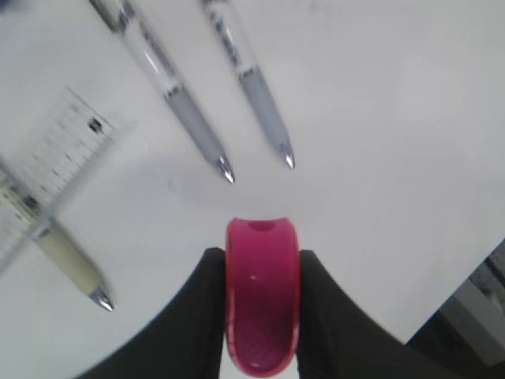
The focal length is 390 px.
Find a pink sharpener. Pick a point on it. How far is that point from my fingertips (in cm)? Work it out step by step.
Where the fingertips would meet: pixel (260, 278), depth ≈ 12.0 cm
Pink sharpener: pixel (262, 248), depth ≈ 10.3 cm
Ahead = object depth - fingertip depth = 10.3 - 12.0 = -1.7 cm
Right of the fingertips ≈ 0.0 cm
Down from the fingertips ≈ -1.2 cm
Distance = √(ahead² + right² + down²) = √((-1.7)² + 0.0² + (-1.2)²) = 2.1 cm
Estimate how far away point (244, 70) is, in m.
0.197
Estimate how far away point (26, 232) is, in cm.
19.5
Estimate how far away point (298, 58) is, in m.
0.206
